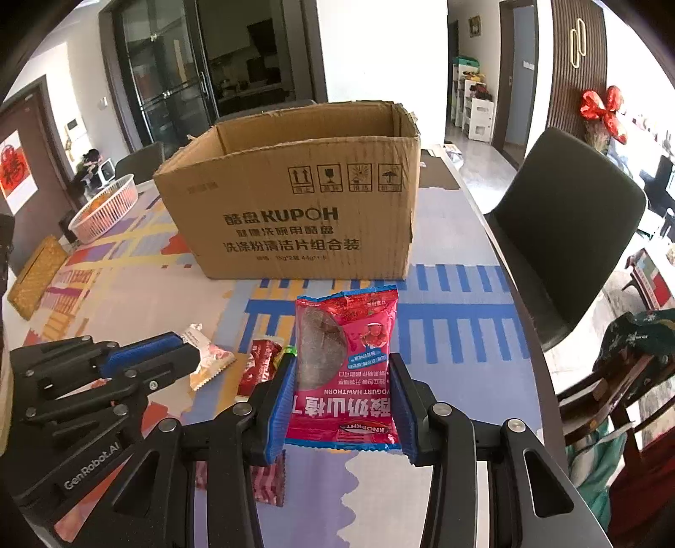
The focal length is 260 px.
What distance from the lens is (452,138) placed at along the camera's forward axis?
8.821ft

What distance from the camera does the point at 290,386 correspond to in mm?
103

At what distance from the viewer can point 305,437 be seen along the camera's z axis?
0.10m

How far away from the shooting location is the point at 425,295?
249mm

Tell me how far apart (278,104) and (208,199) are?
66.6 centimetres

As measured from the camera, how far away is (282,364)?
0.11 metres

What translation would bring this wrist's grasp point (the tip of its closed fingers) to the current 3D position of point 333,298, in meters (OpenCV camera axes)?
(-0.005, -0.032, 0.006)

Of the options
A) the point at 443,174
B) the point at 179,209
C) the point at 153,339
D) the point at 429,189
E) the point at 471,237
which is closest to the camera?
the point at 153,339

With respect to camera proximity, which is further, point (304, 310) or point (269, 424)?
point (304, 310)

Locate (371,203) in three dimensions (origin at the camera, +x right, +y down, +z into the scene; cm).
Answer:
(2.3, -6.6, 18.9)

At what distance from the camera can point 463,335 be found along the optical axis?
0.21m

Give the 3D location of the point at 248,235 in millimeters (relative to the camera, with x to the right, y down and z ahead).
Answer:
(-85, -50, 226)

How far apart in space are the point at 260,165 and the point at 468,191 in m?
0.35

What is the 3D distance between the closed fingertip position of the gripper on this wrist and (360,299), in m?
0.03

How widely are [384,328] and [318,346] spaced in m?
0.03

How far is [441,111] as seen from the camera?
3.337 feet

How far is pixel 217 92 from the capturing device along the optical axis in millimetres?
2502

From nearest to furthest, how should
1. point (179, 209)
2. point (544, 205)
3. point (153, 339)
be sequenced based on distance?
1. point (153, 339)
2. point (179, 209)
3. point (544, 205)

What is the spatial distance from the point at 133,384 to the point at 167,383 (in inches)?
0.93

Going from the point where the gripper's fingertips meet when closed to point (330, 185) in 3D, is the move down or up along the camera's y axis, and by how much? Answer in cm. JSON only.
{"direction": "up", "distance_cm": 11.3}

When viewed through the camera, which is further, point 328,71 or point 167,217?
point 328,71

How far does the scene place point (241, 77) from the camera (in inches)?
96.93

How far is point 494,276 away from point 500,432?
232mm

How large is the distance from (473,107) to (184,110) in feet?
10.19

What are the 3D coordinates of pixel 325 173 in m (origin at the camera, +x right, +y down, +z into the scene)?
(-0.011, -0.083, 0.171)

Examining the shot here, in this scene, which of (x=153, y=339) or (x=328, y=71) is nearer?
(x=153, y=339)

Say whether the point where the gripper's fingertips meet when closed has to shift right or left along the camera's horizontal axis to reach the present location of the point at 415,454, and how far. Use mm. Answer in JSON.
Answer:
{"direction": "right", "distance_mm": 21}
